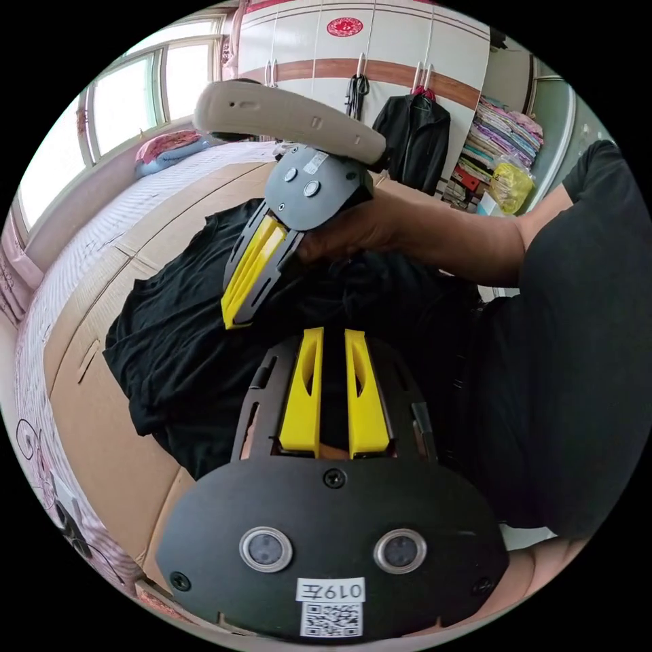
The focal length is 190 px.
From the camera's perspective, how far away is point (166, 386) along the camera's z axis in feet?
0.621

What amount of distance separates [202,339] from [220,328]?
0.031m

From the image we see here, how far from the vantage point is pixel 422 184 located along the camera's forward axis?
1.301m

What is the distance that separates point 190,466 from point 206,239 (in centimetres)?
40.9

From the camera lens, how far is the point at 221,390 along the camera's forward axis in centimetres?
20.4

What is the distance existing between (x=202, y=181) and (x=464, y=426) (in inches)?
44.13

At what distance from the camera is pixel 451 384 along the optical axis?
24.0cm

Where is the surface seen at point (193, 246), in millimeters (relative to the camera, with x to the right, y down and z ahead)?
(-279, -174, 314)

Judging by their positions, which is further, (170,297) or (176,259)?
(176,259)

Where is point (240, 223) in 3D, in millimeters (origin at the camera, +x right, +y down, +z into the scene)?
(-195, -238, 360)

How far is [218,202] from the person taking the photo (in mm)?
444

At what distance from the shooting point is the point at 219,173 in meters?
0.606

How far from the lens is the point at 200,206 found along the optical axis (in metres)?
0.437

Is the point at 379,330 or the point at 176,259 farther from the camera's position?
the point at 176,259

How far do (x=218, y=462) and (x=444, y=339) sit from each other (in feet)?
1.146

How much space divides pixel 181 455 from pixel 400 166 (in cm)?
215.8

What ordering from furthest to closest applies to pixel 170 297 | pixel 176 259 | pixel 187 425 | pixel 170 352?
1. pixel 176 259
2. pixel 170 297
3. pixel 170 352
4. pixel 187 425

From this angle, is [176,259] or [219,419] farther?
[176,259]

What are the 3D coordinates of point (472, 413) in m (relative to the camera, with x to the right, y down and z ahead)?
(0.189, 0.107, 0.194)

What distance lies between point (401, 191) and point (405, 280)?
454 mm

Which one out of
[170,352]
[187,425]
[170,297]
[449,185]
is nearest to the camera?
[187,425]

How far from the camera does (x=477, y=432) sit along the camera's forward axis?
0.574ft

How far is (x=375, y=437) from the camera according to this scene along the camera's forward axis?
0.064 m
